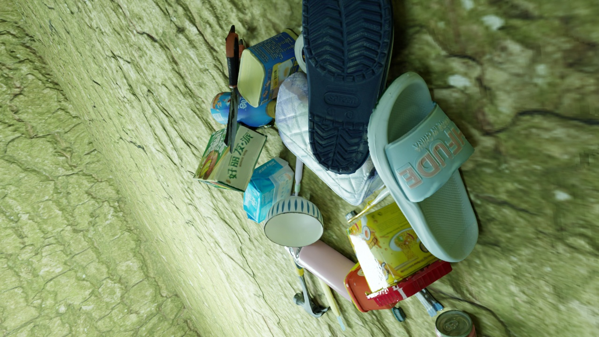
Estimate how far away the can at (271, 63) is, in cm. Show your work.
Opposite edges: (290, 29), (253, 106)
True size across the view ≈ 13.1 cm
Apparent size = sqrt((290 - 253)^2 + (106 - 29)^2) = 85 px
Focal length ≈ 430 px
Distance = focal length * true size / apparent size = 430 * 13.1 / 85 = 66.3 cm
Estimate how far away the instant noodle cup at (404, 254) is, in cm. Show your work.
Opposite edges: (365, 214), (415, 293)
True size across the view ≈ 13.8 cm
Apparent size = sqrt((415 - 365)^2 + (293 - 214)^2) = 93 px
Distance = focal length * true size / apparent size = 430 * 13.8 / 93 = 63.8 cm
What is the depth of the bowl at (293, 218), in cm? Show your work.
Opposite edges: (263, 226), (323, 226)
True size across the view ≈ 11.7 cm
Apparent size = 323 - 263 = 60 px
Distance = focal length * true size / apparent size = 430 * 11.7 / 60 = 83.8 cm
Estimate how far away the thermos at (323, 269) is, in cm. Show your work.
Opposite edges: (297, 258), (350, 297)
True size across the view ≈ 13.2 cm
Apparent size = sqrt((350 - 297)^2 + (297 - 258)^2) = 66 px
Distance = focal length * true size / apparent size = 430 * 13.2 / 66 = 86.0 cm
